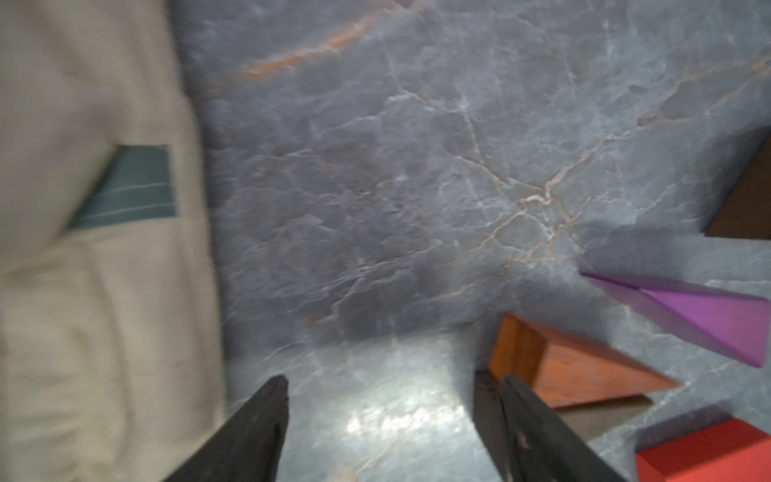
The gripper should point straight at the purple wedge @ (701, 318). How far must it move in each in-plane direction? A rough figure will do.

12 centimetres right, 2 centimetres up

How much should the hand move in the plane perpendicular to the gripper's axis to point right at the cream glove @ (83, 250)? A rough figure will do.

10 centimetres left, 4 centimetres up

